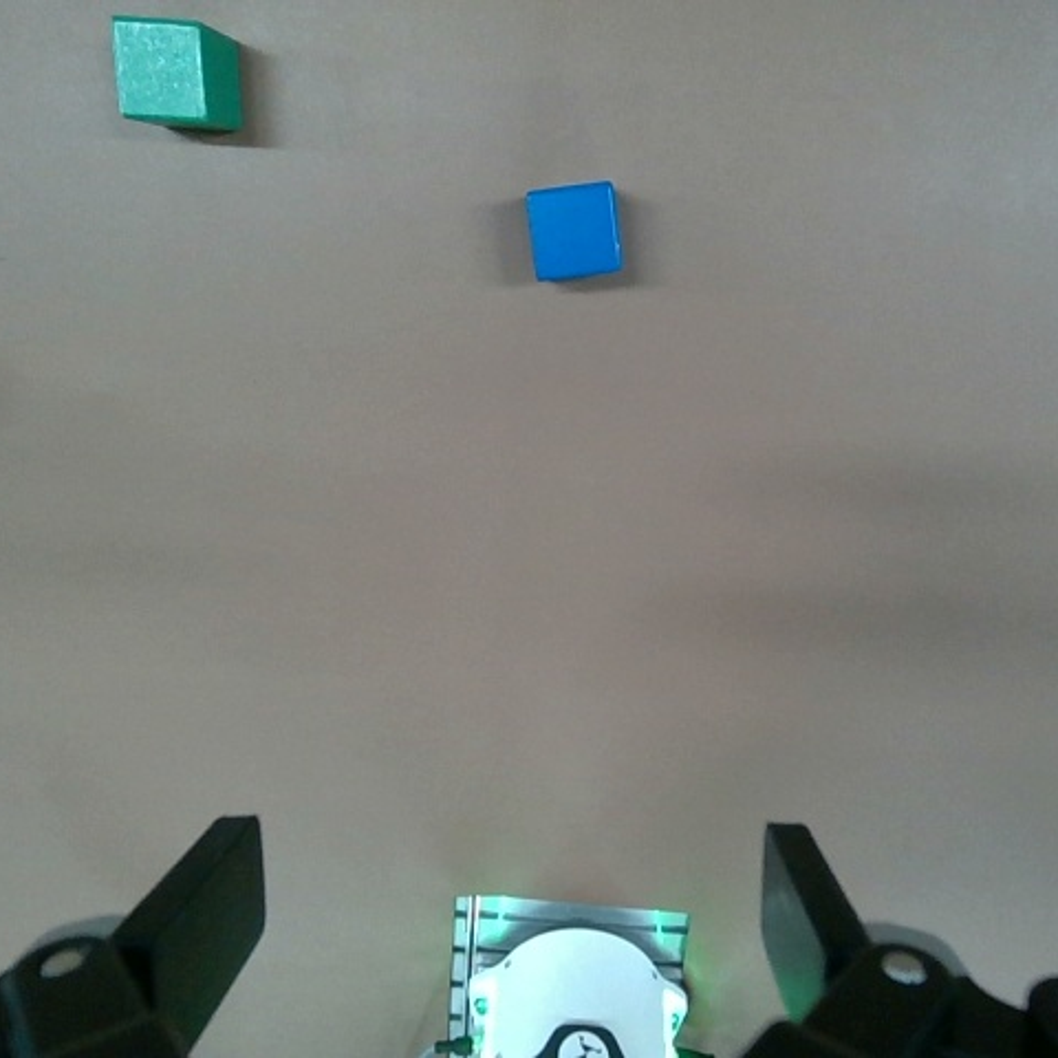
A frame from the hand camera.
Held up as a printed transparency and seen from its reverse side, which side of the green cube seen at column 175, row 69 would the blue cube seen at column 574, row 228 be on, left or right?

left

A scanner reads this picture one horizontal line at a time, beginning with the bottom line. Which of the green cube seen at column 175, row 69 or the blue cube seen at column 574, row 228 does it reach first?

the blue cube

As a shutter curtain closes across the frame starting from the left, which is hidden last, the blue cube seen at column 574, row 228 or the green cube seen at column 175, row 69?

the blue cube

